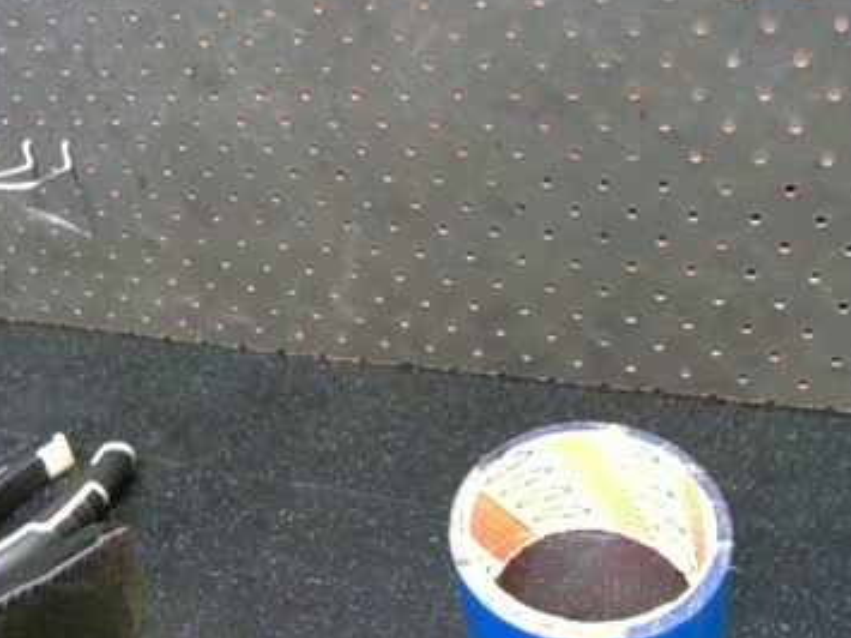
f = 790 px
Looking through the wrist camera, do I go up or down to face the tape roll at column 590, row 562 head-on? Down
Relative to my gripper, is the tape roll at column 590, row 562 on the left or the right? Right
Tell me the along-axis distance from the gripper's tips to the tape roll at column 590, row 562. 14.1 centimeters
